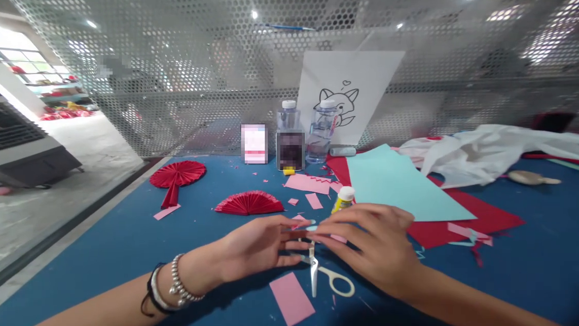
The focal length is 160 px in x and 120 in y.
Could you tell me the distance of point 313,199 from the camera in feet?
1.24

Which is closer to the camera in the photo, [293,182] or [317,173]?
[293,182]

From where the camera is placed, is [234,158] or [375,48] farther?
[234,158]

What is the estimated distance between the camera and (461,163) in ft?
1.53

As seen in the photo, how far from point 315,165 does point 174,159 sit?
1.605 feet

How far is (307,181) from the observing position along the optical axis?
0.44 metres

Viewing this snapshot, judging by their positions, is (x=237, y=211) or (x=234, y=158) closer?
(x=237, y=211)

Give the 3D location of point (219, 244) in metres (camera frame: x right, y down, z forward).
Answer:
(-0.076, 0.118, 0.166)

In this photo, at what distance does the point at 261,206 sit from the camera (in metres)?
0.33

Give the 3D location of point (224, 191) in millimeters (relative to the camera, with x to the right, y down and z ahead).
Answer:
(-165, 95, 387)

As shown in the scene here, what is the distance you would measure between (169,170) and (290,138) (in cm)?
37.5

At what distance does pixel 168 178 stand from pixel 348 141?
0.56m

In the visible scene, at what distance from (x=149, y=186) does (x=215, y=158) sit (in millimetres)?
221

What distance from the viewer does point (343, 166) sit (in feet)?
1.67

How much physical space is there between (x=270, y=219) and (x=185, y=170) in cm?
37.4

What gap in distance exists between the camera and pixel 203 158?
535 millimetres

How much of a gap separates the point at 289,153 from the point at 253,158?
142 millimetres

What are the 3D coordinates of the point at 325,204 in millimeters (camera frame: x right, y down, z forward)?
(77, 121, 371)

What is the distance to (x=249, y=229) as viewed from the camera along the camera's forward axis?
0.586 feet

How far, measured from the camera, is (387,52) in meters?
0.37

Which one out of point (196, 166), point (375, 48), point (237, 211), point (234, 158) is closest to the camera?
point (237, 211)

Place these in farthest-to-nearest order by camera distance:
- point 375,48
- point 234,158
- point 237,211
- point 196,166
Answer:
point 234,158
point 196,166
point 375,48
point 237,211

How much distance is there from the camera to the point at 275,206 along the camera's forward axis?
1.118 ft
